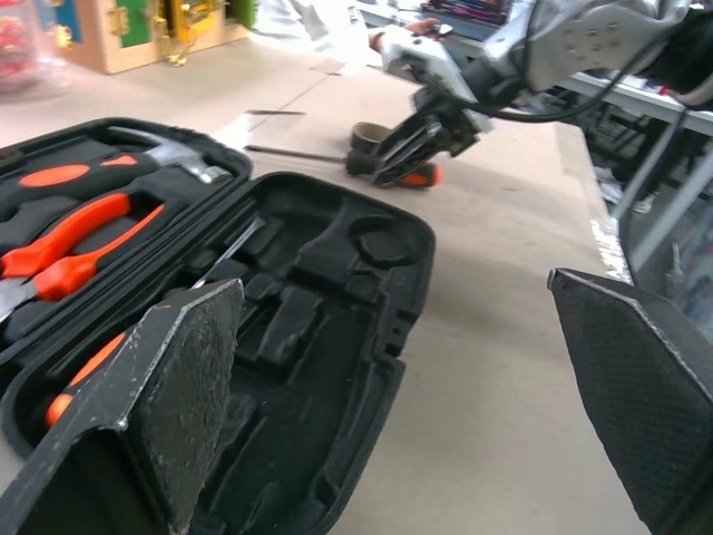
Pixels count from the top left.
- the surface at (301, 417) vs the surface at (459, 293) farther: The surface at (459, 293)
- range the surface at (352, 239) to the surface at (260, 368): 0.12 m
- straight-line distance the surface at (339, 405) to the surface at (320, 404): 0.01 m
